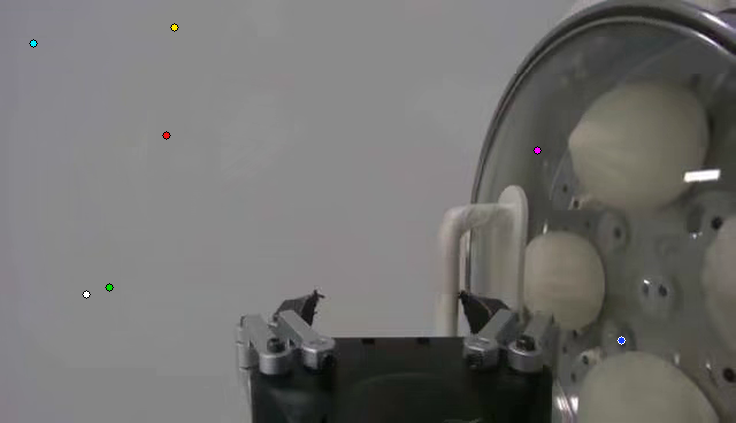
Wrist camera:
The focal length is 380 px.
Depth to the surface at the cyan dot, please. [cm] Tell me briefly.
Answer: 44.4 cm or so.
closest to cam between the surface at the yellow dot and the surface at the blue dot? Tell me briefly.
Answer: The surface at the blue dot, by the look of it.
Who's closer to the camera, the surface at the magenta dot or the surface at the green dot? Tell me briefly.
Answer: The surface at the magenta dot is closest.
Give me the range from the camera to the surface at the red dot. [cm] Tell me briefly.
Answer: Roughly 45.3 cm.
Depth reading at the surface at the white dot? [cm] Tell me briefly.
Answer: Depth: 44.4 cm.
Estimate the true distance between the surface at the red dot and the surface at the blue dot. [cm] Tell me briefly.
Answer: It comes to 49.3 cm.
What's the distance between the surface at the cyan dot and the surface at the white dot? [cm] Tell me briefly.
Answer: Just about 30.4 cm.
